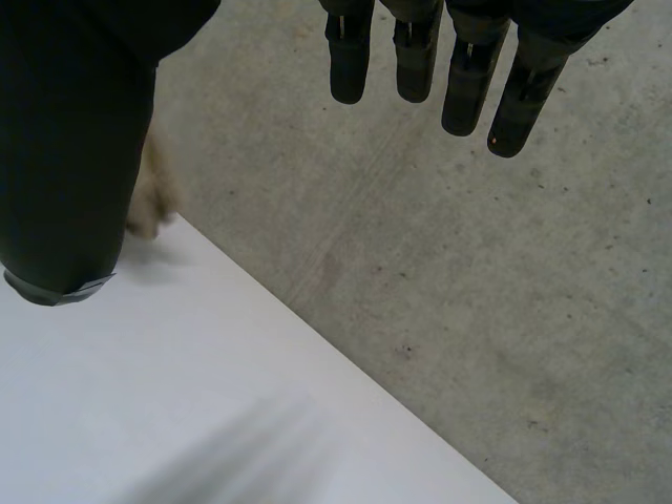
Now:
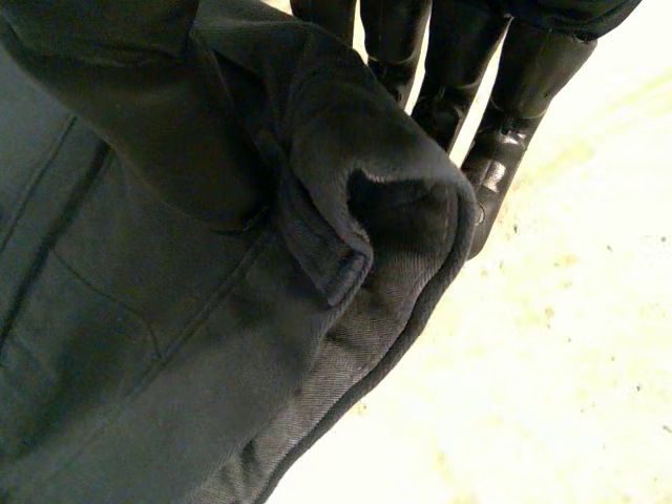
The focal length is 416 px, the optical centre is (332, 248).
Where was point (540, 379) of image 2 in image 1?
[557, 237]
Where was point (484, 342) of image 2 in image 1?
[491, 230]
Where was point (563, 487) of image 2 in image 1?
[626, 326]
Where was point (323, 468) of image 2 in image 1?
[396, 420]
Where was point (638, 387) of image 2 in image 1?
[648, 199]
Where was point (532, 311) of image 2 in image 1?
[521, 179]
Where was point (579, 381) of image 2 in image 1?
[593, 221]
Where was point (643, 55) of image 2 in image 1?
out of view
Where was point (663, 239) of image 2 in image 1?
[604, 58]
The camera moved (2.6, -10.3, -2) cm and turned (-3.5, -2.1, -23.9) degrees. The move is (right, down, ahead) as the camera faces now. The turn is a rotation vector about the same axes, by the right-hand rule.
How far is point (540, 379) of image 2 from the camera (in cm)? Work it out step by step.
In image 1: (557, 237)
Lens distortion: small
With the camera's turn undone = (557, 237) rotated by (3.5, 2.1, 23.9) degrees = (566, 309)
Shift in y = 309 - 379 = -70 px
Pixels from centre = 309 - 248 = 61 px
Depth = (focal length * move down - pixels from centre * move ahead) / shift = (416 * (-10.3) - 61 * (-2)) / (-70) = (-4284.8 - (-122)) / (-70) = -4162.8 / (-70) = 59.5 cm
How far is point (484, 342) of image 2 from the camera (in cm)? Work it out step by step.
In image 1: (491, 230)
Lens distortion: small
With the camera's turn undone = (491, 230) rotated by (3.5, 2.1, 23.9) degrees = (507, 275)
Shift in y = 275 - 342 = -67 px
Pixels from centre = 275 - 248 = 27 px
Depth = (focal length * move down - pixels from centre * move ahead) / shift = (416 * (-10.3) - 27 * (-2)) / (-67) = (-4284.8 - (-54)) / (-67) = -4230.8 / (-67) = 63.1 cm
